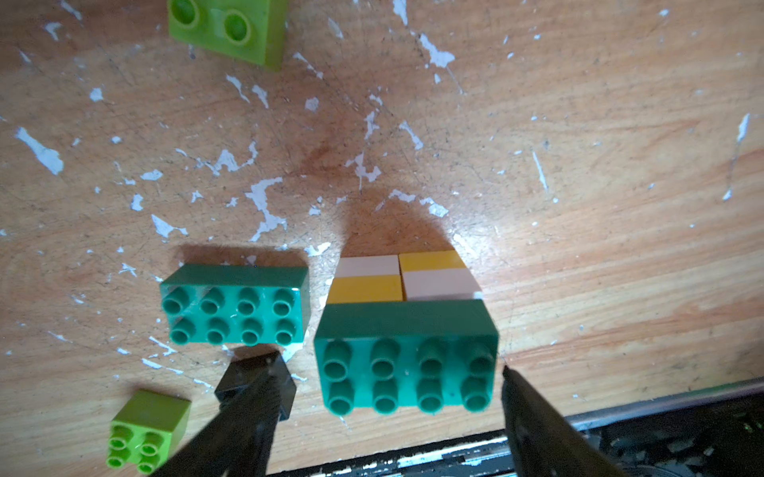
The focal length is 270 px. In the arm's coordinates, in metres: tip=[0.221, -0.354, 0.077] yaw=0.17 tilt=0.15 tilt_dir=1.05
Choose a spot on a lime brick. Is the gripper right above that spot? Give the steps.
Lime brick: pixel (144, 429)
Where the gripper would land: (386, 383)
Gap right in the picture ≈ -0.134 m
Gap up in the picture ≈ -0.072 m
Picture right, in the arm's axes = (cos(yaw), sin(yaw)) = (cos(0.17), sin(0.17)) = (0.986, 0.169)
Picture up, in the arm's axes = (-sin(yaw), cos(yaw)) = (-0.169, 0.986)
Move = gap right × picture right + gap up × picture up = -0.134 × (0.986, 0.169) + (-0.072) × (-0.169, 0.986) = (-0.120, -0.094) m
New position = tip + move = (0.221, -0.354) + (-0.120, -0.094) = (0.101, -0.448) m
Distance to move = √((-0.120)² + (-0.094)²) = 0.152 m
Lined up (within 0.02 m)? 0.152 ≥ 0.02, so no
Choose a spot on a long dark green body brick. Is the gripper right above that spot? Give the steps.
Long dark green body brick: pixel (406, 363)
Where the gripper would land: (386, 383)
Gap right in the picture ≈ 0.007 m
Gap up in the picture ≈ 0.007 m
Picture right, in the arm's axes = (cos(yaw), sin(yaw)) = (cos(0.17), sin(0.17)) = (0.986, 0.169)
Picture up, in the arm's axes = (-sin(yaw), cos(yaw)) = (-0.169, 0.986)
Move = gap right × picture right + gap up × picture up = 0.007 × (0.986, 0.169) + 0.007 × (-0.169, 0.986) = (0.006, 0.008) m
New position = tip + move = (0.221, -0.354) + (0.006, 0.008) = (0.227, -0.346) m
Distance to move = √(0.006² + 0.008²) = 0.010 m
Lined up (within 0.02 m)? 0.010 < 0.02, so yes
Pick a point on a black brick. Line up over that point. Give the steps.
Black brick: pixel (247, 371)
Where the gripper would land: (386, 383)
Gap right in the picture ≈ -0.075 m
Gap up in the picture ≈ -0.044 m, after correcting for the viewing angle (in raw pixels, the point is above the landing spot)
Picture right, in the arm's axes = (cos(yaw), sin(yaw)) = (cos(0.17), sin(0.17)) = (0.986, 0.169)
Picture up, in the arm's axes = (-sin(yaw), cos(yaw)) = (-0.169, 0.986)
Move = gap right × picture right + gap up × picture up = -0.075 × (0.986, 0.169) + (-0.044) × (-0.169, 0.986) = (-0.067, -0.056) m
New position = tip + move = (0.221, -0.354) + (-0.067, -0.056) = (0.154, -0.410) m
Distance to move = √((-0.067)² + (-0.056)²) = 0.087 m
Lined up already (within 0.02 m)? 0.087 ≥ 0.02, so no
